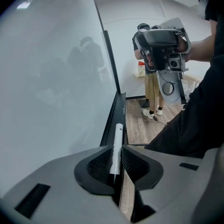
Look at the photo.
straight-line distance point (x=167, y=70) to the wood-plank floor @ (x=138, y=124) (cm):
106.5
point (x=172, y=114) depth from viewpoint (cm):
104.3
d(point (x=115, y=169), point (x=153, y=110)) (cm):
118.9
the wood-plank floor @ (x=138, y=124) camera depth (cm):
108.9
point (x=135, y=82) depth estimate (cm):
148.0
